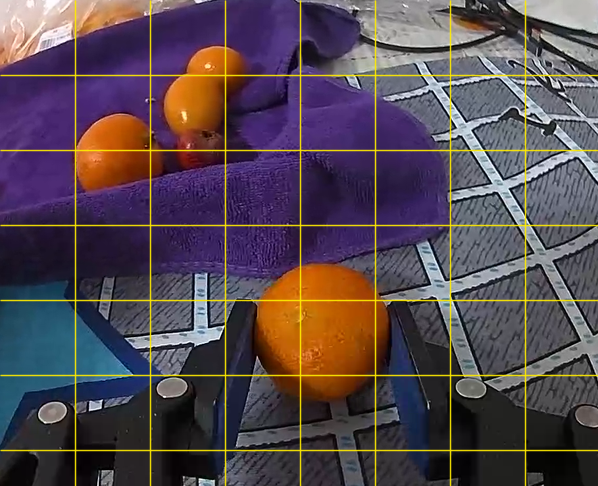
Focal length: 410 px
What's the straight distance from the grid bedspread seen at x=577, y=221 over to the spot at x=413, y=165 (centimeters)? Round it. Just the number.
7
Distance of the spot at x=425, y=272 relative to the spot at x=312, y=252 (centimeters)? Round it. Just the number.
4
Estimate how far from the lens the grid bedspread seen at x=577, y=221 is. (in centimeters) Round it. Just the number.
13
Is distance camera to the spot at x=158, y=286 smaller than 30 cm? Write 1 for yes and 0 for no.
1
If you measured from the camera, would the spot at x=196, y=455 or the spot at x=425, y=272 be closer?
spot at x=196, y=455
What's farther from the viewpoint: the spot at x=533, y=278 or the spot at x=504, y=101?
spot at x=504, y=101
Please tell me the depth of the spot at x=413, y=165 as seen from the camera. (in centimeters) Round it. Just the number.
14
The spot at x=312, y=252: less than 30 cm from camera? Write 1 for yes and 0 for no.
1
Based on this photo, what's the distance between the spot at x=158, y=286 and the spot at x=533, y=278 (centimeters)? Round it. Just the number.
14
